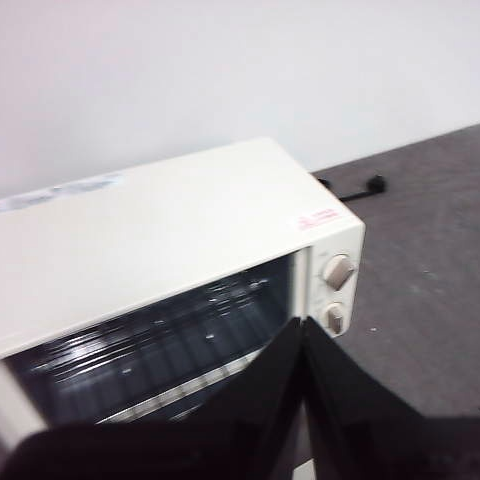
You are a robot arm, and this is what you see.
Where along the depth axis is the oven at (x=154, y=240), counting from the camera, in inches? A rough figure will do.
Approx. 17 inches.
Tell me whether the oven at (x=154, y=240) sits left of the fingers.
Yep.
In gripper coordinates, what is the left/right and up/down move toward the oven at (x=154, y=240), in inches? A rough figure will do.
Left: 5 inches; down: 3 inches.
